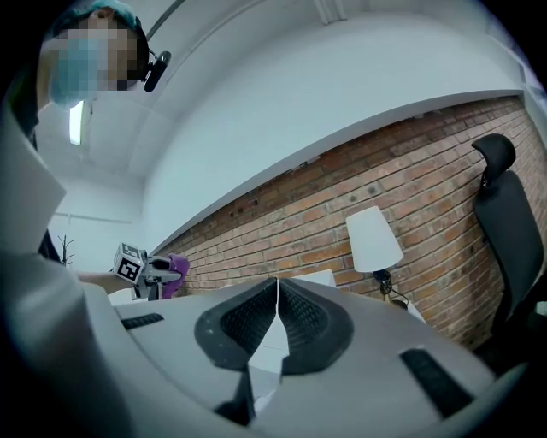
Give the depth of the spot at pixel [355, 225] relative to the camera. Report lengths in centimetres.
35.4 cm
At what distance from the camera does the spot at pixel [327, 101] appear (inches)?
16.3 in
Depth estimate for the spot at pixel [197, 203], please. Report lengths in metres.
0.756 m
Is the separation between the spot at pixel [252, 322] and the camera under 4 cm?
no
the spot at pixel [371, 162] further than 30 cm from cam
yes
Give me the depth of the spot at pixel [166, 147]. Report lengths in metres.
1.433 m
